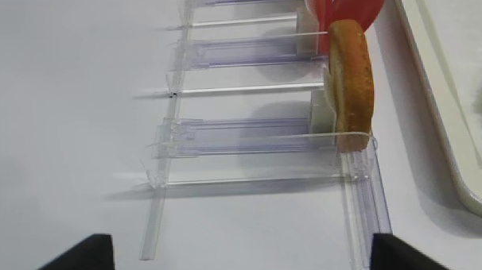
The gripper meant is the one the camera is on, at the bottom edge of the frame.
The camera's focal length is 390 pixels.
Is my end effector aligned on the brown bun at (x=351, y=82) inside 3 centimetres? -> No
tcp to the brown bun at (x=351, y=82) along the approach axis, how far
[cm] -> 15.7 centimetres
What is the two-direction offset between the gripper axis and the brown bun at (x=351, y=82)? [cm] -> 7.3 centimetres right / 3.1 centimetres up
